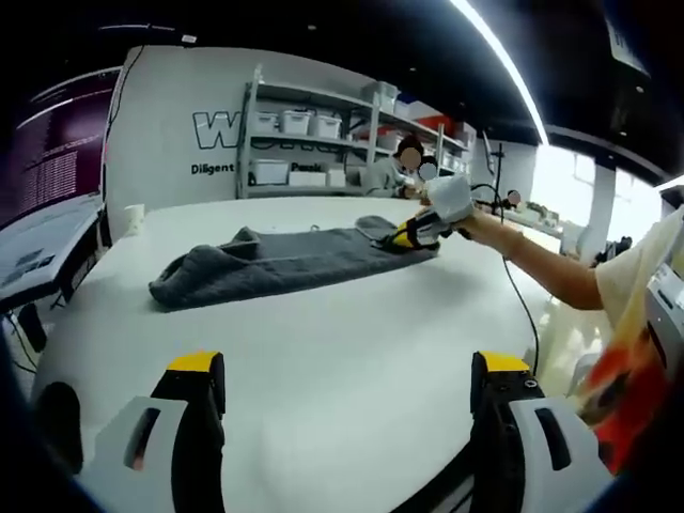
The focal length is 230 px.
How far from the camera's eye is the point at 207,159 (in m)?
2.085

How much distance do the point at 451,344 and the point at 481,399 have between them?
7.17 inches

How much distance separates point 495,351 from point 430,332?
89 millimetres

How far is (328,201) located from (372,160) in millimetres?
1763

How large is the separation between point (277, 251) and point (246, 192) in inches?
75.56

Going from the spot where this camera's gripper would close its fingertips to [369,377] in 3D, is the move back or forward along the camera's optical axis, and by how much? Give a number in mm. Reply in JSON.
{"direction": "forward", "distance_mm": 58}

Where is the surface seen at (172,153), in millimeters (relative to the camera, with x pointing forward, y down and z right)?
(1774, -1142, -1937)

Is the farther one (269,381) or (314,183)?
(314,183)

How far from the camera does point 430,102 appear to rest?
3.569 m

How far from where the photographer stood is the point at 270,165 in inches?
87.23

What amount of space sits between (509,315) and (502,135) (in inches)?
250.88

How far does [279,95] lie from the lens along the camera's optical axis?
2.049 metres

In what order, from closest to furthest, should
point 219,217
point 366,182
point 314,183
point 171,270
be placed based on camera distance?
point 171,270 < point 219,217 < point 366,182 < point 314,183

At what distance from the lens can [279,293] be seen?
0.300m

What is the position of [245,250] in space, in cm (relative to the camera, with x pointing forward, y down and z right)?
(34.1, -0.9, -16.3)

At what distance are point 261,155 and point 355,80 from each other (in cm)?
187.9

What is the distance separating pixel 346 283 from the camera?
1.138ft

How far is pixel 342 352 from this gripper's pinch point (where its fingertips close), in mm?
98

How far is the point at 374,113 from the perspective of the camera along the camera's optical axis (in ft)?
7.871

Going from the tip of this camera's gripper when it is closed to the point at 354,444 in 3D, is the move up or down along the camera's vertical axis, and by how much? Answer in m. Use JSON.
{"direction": "down", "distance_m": 0.083}

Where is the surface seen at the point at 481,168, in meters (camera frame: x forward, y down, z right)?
(4.910, -2.318, 3.571)

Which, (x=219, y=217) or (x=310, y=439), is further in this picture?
(x=219, y=217)

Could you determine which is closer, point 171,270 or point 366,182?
point 171,270

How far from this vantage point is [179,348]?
0.169 m

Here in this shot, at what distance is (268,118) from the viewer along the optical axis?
1937mm

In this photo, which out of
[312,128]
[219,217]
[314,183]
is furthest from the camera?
[314,183]

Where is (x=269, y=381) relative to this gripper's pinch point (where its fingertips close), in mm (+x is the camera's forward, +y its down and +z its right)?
(41, 57, -63)
